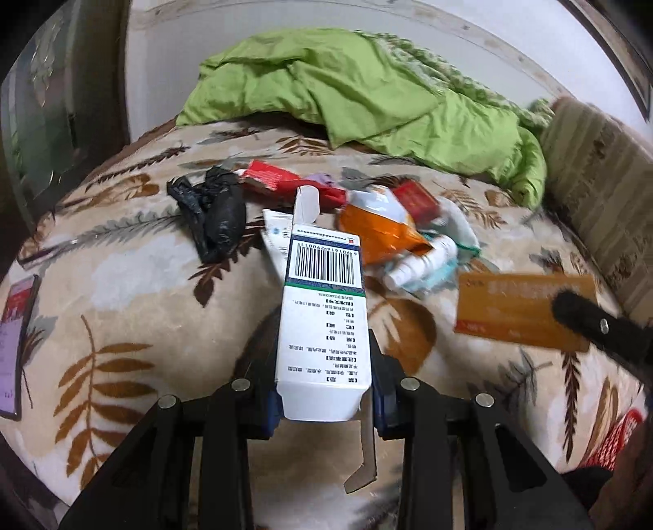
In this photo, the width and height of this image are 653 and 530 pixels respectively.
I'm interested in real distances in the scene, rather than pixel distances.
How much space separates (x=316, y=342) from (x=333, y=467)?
0.088 m

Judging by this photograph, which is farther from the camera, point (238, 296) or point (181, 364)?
point (238, 296)

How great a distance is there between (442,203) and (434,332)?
0.157 meters

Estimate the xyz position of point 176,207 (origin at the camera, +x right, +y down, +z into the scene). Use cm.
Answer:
(-18.3, -7.9, 26.2)

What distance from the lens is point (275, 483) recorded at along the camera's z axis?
0.322 feet

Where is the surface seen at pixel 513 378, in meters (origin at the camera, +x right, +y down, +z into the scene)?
(0.165, 0.093, 0.159)

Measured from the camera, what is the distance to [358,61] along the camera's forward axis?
0.424m

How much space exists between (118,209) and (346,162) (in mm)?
395

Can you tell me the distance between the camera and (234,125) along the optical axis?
51.7 cm

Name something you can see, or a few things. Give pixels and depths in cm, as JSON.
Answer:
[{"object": "crumpled black plastic bag", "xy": [212, 212], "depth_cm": 20.1}, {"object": "white-and-blue barcoded carton", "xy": [325, 294], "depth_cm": 10.0}]

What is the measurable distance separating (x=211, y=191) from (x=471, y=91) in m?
0.847

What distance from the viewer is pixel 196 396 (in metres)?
0.123

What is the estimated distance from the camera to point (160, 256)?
0.202 m

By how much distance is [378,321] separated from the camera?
7.56 inches

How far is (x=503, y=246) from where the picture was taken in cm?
32.7

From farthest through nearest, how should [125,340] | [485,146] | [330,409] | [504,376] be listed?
[485,146], [504,376], [125,340], [330,409]

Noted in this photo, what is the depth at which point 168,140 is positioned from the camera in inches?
17.70

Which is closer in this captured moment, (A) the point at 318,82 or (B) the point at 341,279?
(B) the point at 341,279
